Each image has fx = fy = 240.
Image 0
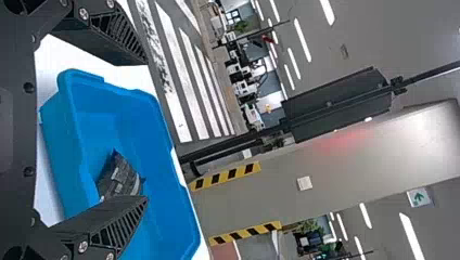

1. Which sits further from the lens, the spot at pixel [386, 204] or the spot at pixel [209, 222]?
The spot at pixel [386, 204].
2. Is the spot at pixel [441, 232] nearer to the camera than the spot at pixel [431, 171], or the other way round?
The spot at pixel [431, 171].
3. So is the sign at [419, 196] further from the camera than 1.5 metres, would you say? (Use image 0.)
Yes.
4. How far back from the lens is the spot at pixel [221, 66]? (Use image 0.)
8.04 metres.
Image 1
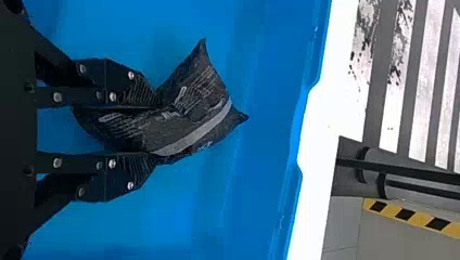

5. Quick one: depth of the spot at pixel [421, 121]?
2.78 metres.
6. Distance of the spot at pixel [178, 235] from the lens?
0.23 metres.
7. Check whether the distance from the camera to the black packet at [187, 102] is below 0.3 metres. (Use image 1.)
Yes.
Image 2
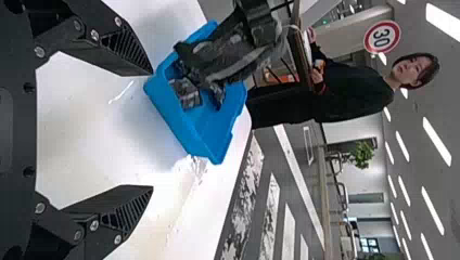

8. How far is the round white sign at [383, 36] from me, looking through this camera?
3.10 metres.
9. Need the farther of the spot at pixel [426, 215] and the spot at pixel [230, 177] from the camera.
The spot at pixel [426, 215].
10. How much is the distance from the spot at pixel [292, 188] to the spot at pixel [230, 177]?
3.92 metres.
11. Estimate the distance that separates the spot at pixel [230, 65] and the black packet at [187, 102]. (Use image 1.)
0.09 metres.
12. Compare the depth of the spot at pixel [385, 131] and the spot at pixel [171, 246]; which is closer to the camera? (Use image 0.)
The spot at pixel [171, 246].
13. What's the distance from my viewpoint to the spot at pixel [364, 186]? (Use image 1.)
2.05 metres.
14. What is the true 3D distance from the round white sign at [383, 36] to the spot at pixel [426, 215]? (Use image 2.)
5.15 metres.
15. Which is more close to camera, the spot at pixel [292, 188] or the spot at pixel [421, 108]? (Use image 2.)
The spot at pixel [292, 188].
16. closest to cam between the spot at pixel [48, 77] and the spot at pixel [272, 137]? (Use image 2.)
The spot at pixel [48, 77].
